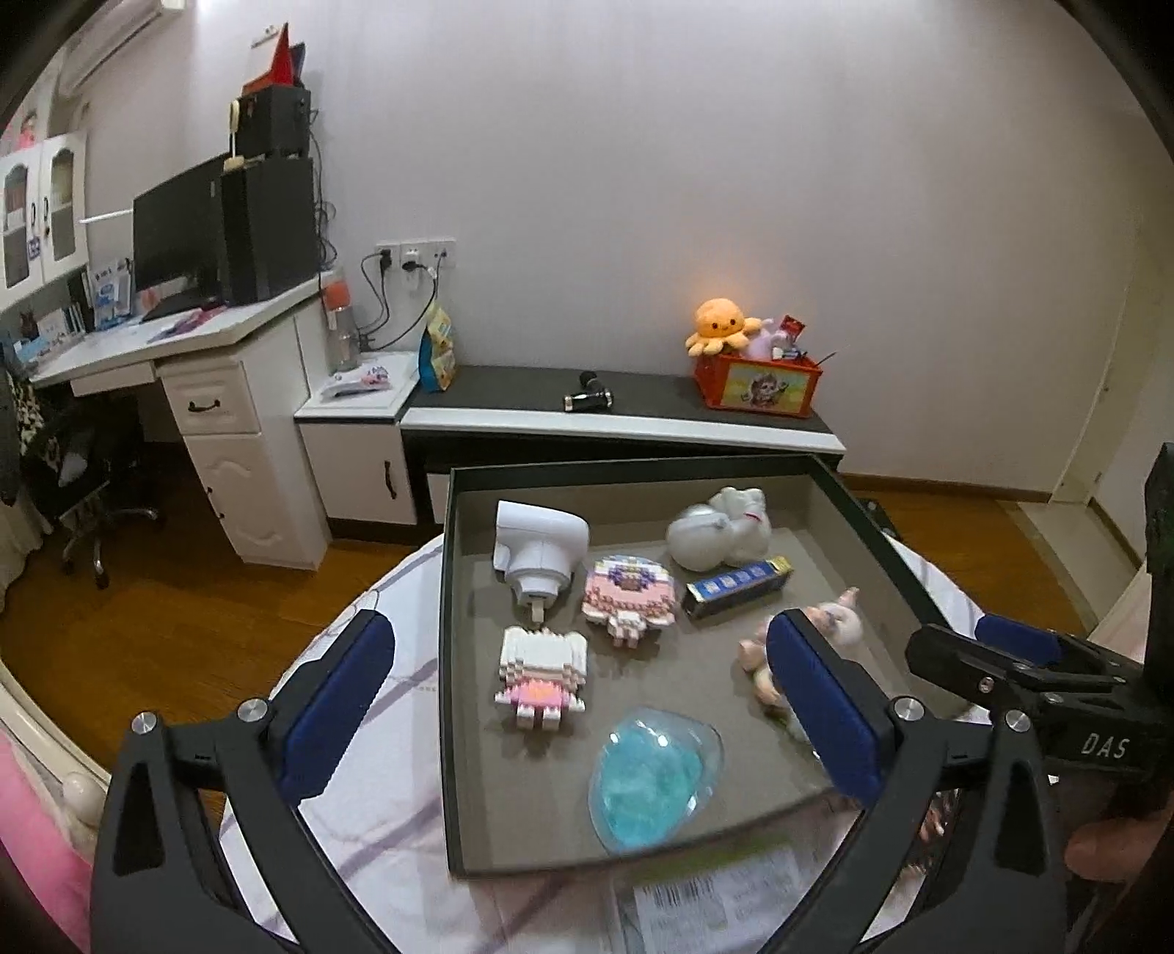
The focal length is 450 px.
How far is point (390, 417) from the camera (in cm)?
100.9
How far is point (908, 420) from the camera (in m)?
1.452
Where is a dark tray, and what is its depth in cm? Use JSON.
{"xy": [449, 588], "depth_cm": 22.5}
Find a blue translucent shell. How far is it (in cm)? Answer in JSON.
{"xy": [654, 777], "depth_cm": 17.8}
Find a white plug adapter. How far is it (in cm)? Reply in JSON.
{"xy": [540, 547], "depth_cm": 25.2}
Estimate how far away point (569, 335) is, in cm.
129.1
